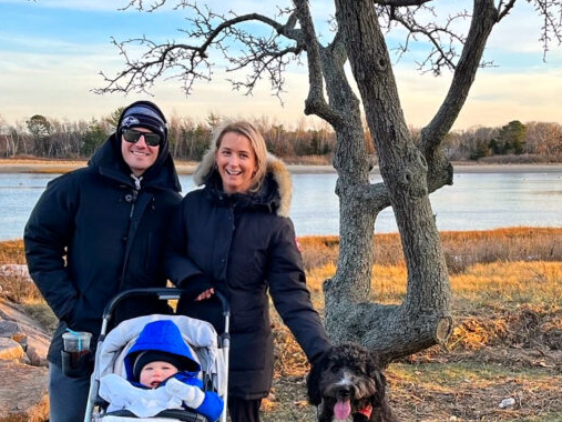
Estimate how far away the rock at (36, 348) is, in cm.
801.6
